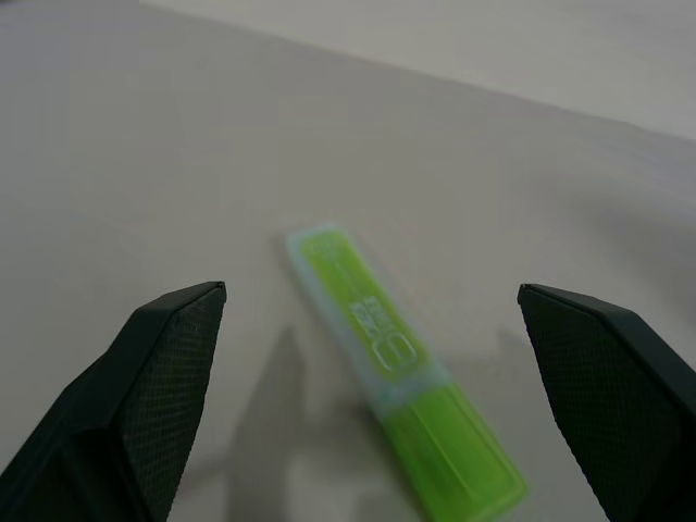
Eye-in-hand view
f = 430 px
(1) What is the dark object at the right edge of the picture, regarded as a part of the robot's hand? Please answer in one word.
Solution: Finger
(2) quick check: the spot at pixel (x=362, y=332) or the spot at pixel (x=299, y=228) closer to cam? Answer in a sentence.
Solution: When the spot at pixel (x=362, y=332) and the spot at pixel (x=299, y=228) are compared by distance to the camera, the closer is the spot at pixel (x=362, y=332).
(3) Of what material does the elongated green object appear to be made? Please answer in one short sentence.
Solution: It appears to be made of plastic.
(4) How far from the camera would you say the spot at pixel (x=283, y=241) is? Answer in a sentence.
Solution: The spot at pixel (x=283, y=241) sits 17.8 cm from the camera.
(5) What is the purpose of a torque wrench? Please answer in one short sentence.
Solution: A torque wrench is used to tighten fasteners to a specified torque.
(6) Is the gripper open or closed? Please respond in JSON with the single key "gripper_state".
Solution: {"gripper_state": "open"}
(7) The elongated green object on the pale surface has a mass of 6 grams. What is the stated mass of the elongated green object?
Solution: 6 grams
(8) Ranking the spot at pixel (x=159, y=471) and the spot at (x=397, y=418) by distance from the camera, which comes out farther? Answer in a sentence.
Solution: Between the spot at pixel (x=159, y=471) and the spot at (x=397, y=418), the more distant from the lens is the spot at (x=397, y=418).
